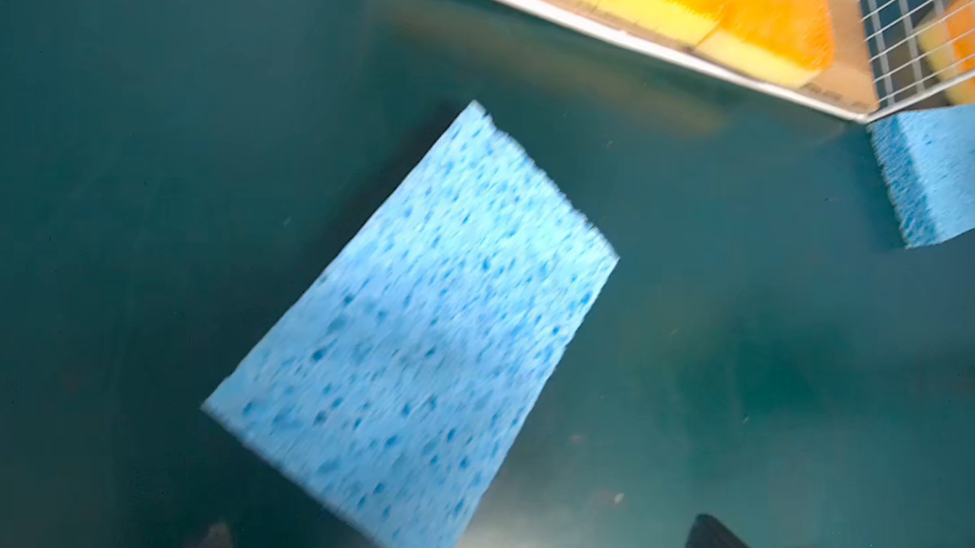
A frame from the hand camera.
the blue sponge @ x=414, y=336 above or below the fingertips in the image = above
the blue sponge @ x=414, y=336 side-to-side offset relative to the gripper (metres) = 0.01 to the left
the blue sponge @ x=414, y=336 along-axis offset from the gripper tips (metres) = 0.05
